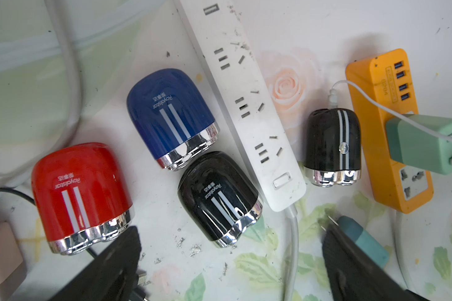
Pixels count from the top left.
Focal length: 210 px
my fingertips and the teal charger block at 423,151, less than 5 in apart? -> nope
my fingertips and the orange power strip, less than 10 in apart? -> yep
